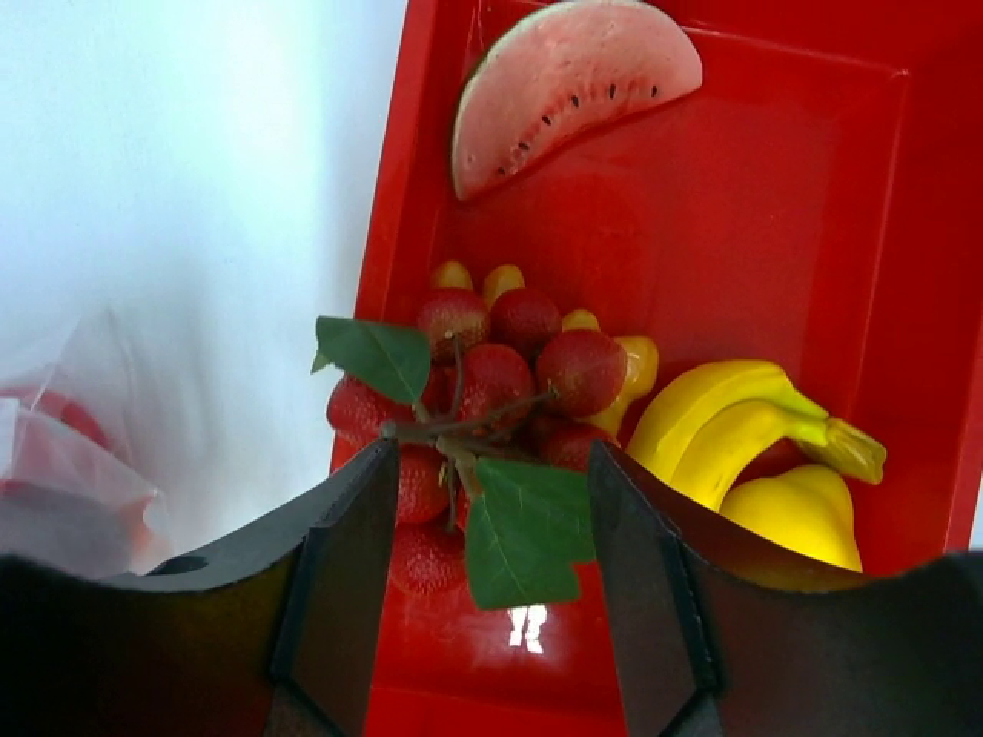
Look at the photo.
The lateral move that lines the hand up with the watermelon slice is 5 centimetres to the right.
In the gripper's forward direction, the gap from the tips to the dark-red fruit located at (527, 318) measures 12 centimetres.
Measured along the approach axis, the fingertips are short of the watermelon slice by 23 centimetres.
